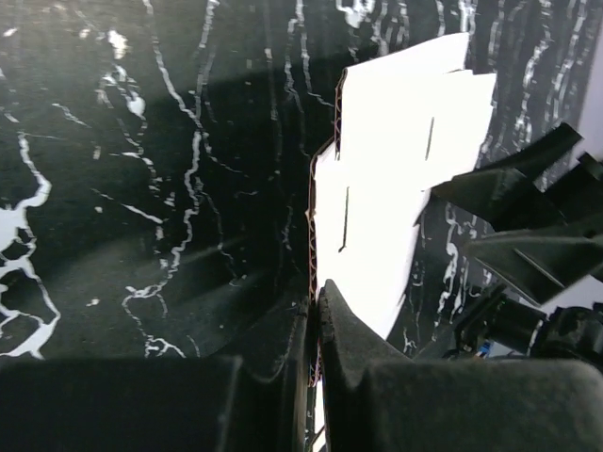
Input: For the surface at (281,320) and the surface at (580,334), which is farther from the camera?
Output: surface at (580,334)
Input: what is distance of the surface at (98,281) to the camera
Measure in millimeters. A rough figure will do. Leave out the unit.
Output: 170
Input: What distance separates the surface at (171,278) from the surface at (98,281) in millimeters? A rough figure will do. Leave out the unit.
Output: 32
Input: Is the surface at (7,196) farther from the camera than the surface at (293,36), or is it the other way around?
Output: surface at (293,36)
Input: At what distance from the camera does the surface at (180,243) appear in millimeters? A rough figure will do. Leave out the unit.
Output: 192
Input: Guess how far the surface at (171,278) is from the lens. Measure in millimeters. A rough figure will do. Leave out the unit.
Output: 193
